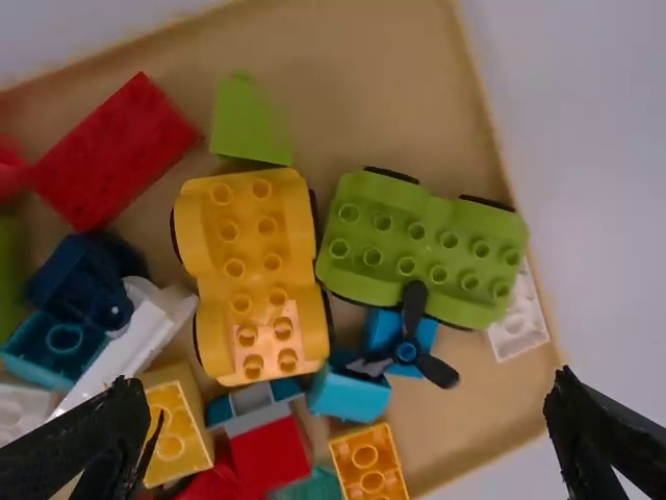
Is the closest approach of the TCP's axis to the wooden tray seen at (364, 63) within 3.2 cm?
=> No
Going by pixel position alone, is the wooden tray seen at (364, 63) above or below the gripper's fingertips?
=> Above
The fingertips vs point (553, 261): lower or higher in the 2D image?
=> Lower
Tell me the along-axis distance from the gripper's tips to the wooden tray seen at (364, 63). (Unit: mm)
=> 141 mm
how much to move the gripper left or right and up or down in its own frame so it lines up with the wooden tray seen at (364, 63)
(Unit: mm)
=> 10 mm to the right / 69 mm up
